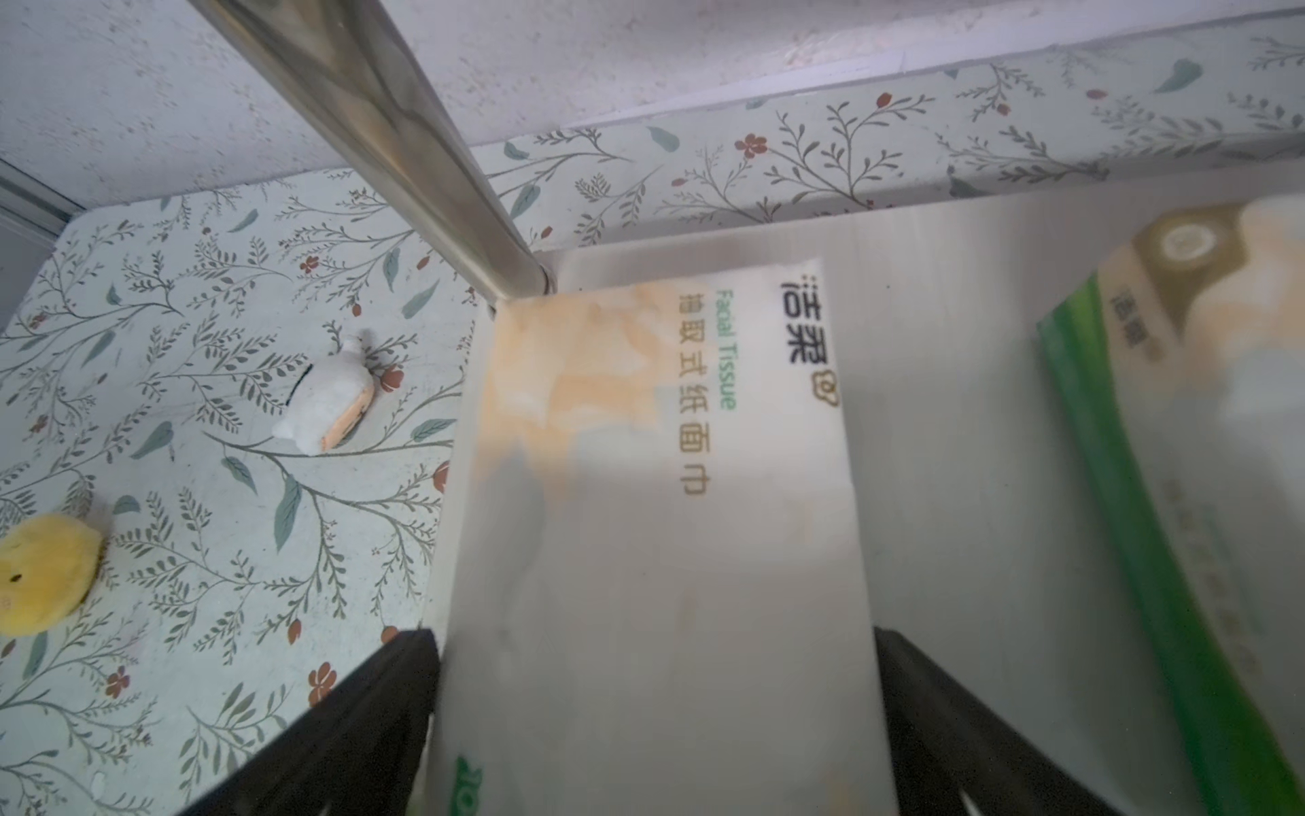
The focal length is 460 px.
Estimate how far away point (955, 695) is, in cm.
7.3
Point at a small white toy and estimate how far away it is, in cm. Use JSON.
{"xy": [332, 395], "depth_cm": 25.4}
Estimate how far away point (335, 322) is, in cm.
30.6
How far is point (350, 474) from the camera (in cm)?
26.1
